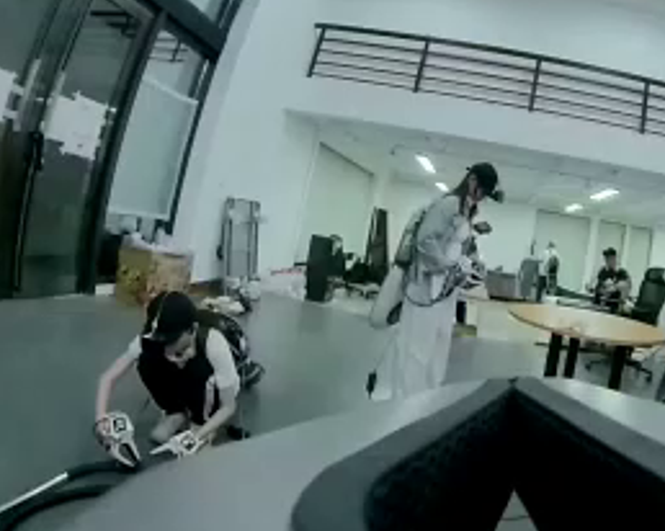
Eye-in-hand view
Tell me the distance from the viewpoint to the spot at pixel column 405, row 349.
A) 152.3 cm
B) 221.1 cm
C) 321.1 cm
B
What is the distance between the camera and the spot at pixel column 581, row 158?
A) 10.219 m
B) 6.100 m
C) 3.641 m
C
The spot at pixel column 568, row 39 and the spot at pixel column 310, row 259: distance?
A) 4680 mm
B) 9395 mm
A
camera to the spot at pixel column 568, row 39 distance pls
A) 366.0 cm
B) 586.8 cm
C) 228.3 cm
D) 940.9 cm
A
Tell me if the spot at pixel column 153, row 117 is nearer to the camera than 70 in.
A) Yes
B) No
B
